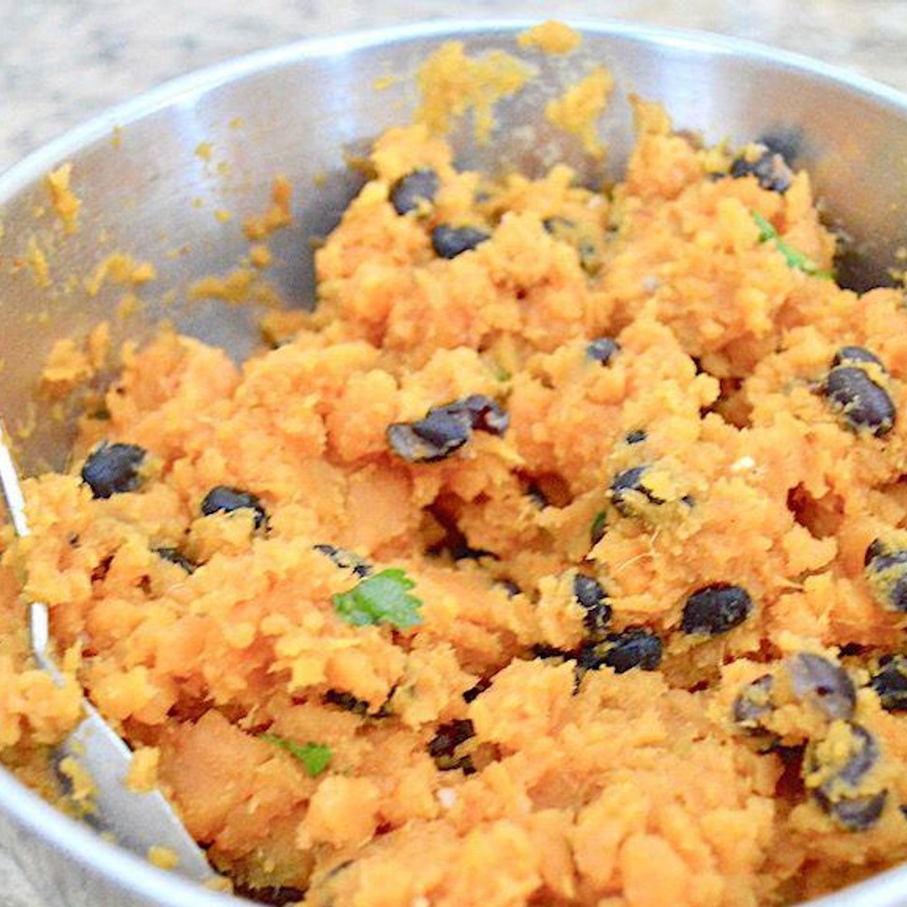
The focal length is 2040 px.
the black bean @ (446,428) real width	8 millimetres
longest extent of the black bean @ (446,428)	20 millimetres
